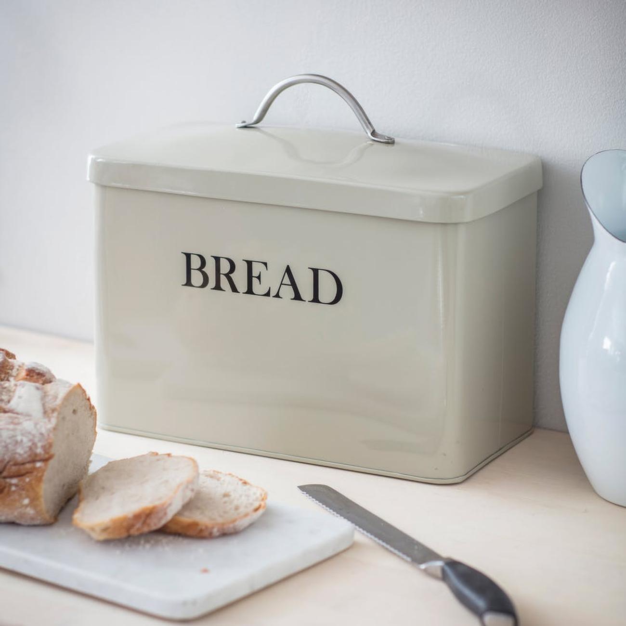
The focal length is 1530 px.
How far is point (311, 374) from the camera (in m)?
1.20
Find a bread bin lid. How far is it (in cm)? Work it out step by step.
Pixel: (319, 171)
Opposite edges: (91, 156), (538, 184)
Span in the image = sqrt((538 - 91)^2 + (184 - 156)^2) = 448 px
Physical span: about 35.1 cm
Distance from the camera = focal length * physical span / span in the image = 1530 * 35.1 / 448 = 119.9 cm
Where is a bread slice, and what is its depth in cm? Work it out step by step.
Pixel: (135, 494)
Opposite edges: (72, 521), (197, 469)
Span in the image = sqrt((197 - 72)^2 + (521 - 469)^2) = 135 px
Physical span: about 9.6 cm
Distance from the camera = focal length * physical span / span in the image = 1530 * 9.6 / 135 = 108.8 cm
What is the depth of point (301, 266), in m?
1.19
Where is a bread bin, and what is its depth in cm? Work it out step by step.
Pixel: (317, 293)
Opposite edges: (97, 259), (532, 328)
Span in the image = sqrt((532 - 97)^2 + (328 - 259)^2) = 440 px
Physical span: about 34.7 cm
Distance from the camera = focal length * physical span / span in the image = 1530 * 34.7 / 440 = 120.7 cm
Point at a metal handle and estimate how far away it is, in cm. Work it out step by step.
Pixel: (325, 84)
Opposite edges: (267, 94), (395, 140)
Span in the image = sqrt((395 - 267)^2 + (140 - 94)^2) = 136 px
Physical span: about 11.2 cm
Distance from the camera = focal length * physical span / span in the image = 1530 * 11.2 / 136 = 126.0 cm
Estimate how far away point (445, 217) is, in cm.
113.0
